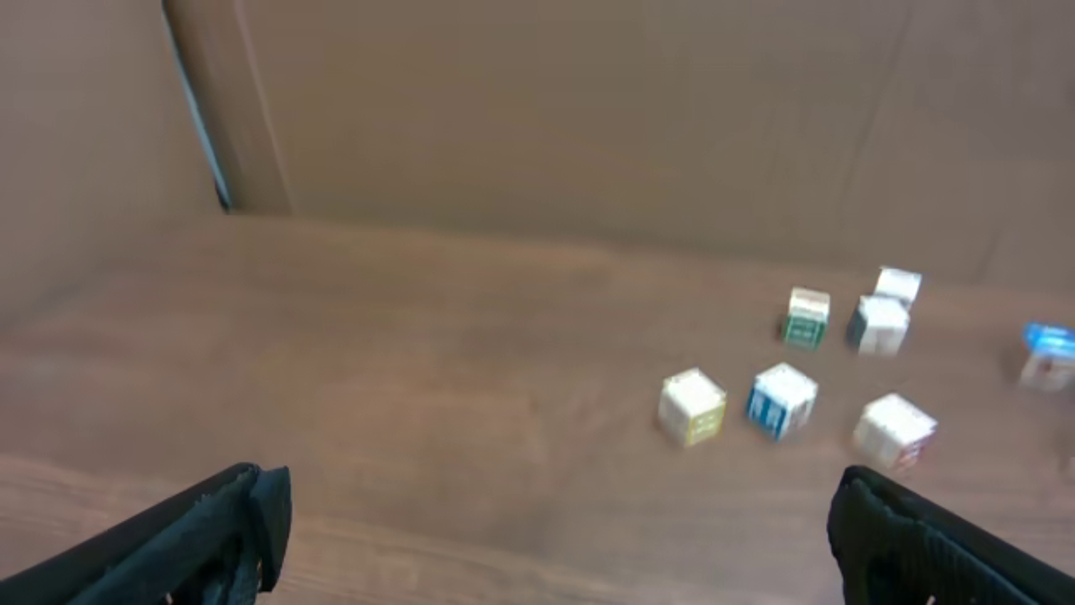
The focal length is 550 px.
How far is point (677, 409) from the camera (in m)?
0.361
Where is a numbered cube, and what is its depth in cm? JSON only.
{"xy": [781, 400], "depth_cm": 35.9}
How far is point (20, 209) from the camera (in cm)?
50.9
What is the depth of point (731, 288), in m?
0.534
